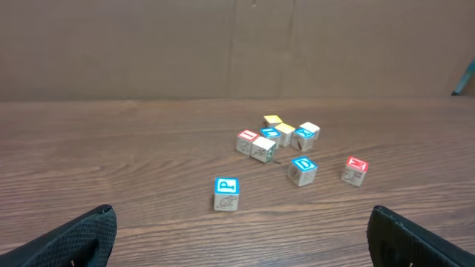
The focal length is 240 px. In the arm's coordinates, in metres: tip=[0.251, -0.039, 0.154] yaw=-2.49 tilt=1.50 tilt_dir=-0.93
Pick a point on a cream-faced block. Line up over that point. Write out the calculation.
Cream-faced block: at (263, 149)
Spot straight below the gripper: below the image
Gap right in the image ~ 0.056 m
Gap up in the image ~ 0.264 m
Image right, in the arm's axes = (cos(yaw), sin(yaw)) = (cos(-2.49), sin(-2.49)) = (-0.795, -0.606)
Image up, in the arm's axes = (-sin(yaw), cos(yaw)) = (0.606, -0.795)
Move = gap right * image right + gap up * image up = 0.056 * (-0.795, -0.606) + 0.264 * (0.606, -0.795) = (0.115, -0.244) m
Target = tip + move = (0.251, -0.039) + (0.115, -0.244) = (0.366, -0.283) m
Length of the move = sqrt(0.115**2 + (-0.244)**2) = 0.270 m
Lined up already (within 0.02 m)? 0.270 >= 0.02, so no
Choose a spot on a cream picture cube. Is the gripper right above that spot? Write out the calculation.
Cream picture cube: at (226, 185)
Spot straight below the gripper: below the image
Gap right in the image ~ 0.000 m
Gap up in the image ~ 0.170 m
Image right, in the arm's axes = (cos(yaw), sin(yaw)) = (cos(-2.49), sin(-2.49)) = (-0.795, -0.606)
Image up, in the arm's axes = (-sin(yaw), cos(yaw)) = (0.606, -0.795)
Move = gap right * image right + gap up * image up = 0.000 * (-0.795, -0.606) + 0.170 * (0.606, -0.795) = (0.103, -0.135) m
Target = tip + move = (0.251, -0.039) + (0.103, -0.135) = (0.354, -0.174) m
Length of the move = sqrt(0.103**2 + (-0.135)**2) = 0.170 m
Lined up (within 0.02 m)? 0.170 >= 0.02, so no
